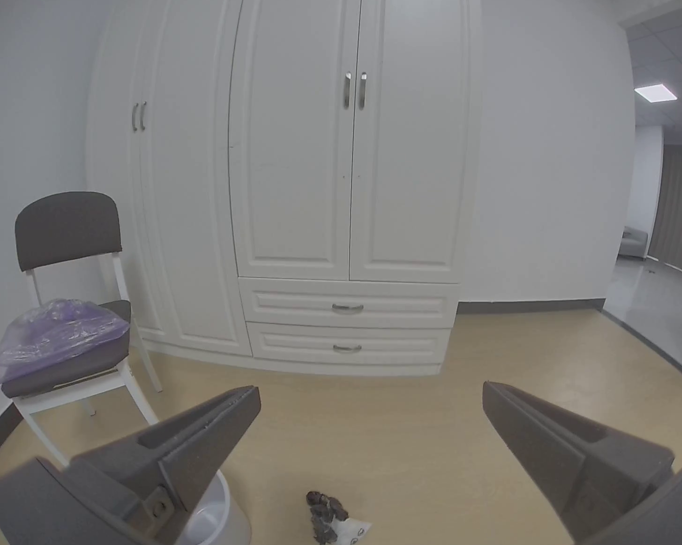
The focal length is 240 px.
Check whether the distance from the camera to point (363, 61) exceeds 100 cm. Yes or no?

No

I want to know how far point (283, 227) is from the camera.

About 77.6 cm

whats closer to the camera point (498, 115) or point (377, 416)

Point (377, 416)

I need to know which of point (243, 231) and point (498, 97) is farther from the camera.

Point (498, 97)

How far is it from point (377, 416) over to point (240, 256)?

About 73.8 cm

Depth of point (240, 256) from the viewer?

About 82.2 cm

